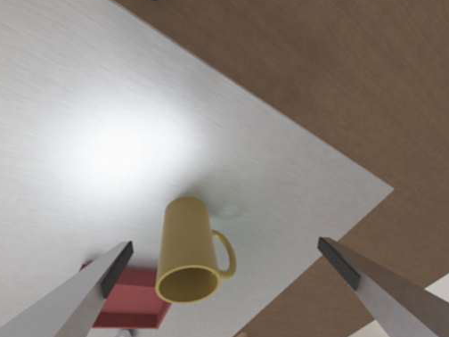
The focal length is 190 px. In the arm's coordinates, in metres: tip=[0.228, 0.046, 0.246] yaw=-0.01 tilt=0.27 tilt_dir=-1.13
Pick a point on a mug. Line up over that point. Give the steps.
Mug: pixel (190, 251)
Where the gripper would land: (202, 150)
Offset right in the image ≈ -0.023 m
Offset up in the image ≈ -0.068 m
Image right, in the arm's axes = (cos(yaw), sin(yaw)) = (cos(-0.01), sin(-0.01)) = (1.000, -0.010)
Image up, in the arm's axes = (-sin(yaw), cos(yaw)) = (0.010, 1.000)
Move = offset right · image right + offset up · image up = -0.023 · (1.000, -0.010) + (-0.068) · (0.010, 1.000) = (-0.024, -0.068) m
Goal = tip + move = (0.228, 0.046) + (-0.024, -0.068) = (0.204, -0.022) m
Distance to move = √((-0.024)² + (-0.068)²) = 0.072 m
Lined up already (within 0.02 m)? 0.072 ≥ 0.02, so no
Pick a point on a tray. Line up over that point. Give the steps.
Tray: pixel (133, 302)
Where the gripper would land: (202, 150)
Offset right in the image ≈ -0.146 m
Offset up in the image ≈ -0.308 m
Image right, in the arm's axes = (cos(yaw), sin(yaw)) = (cos(-0.01), sin(-0.01)) = (1.000, -0.010)
Image up, in the arm's axes = (-sin(yaw), cos(yaw)) = (0.010, 1.000)
Move = offset right · image right + offset up · image up = -0.146 · (1.000, -0.010) + (-0.308) · (0.010, 1.000) = (-0.149, -0.307) m
Goal = tip + move = (0.228, 0.046) + (-0.149, -0.307) = (0.079, -0.261) m
Distance to move = √((-0.149)² + (-0.307)²) = 0.341 m
Lined up already (within 0.02 m)? 0.341 ≥ 0.02, so no
